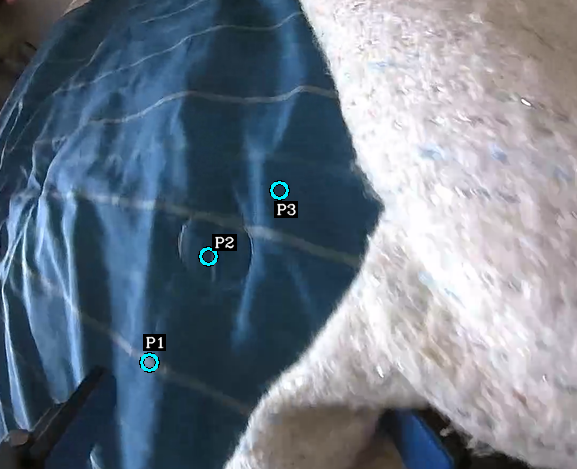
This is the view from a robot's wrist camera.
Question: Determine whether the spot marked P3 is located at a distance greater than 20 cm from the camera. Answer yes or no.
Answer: no

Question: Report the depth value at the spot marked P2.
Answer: approximately 13.9 cm

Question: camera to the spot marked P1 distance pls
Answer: approximately 13.1 cm

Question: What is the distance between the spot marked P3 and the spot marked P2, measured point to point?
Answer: approximately 4.2 cm

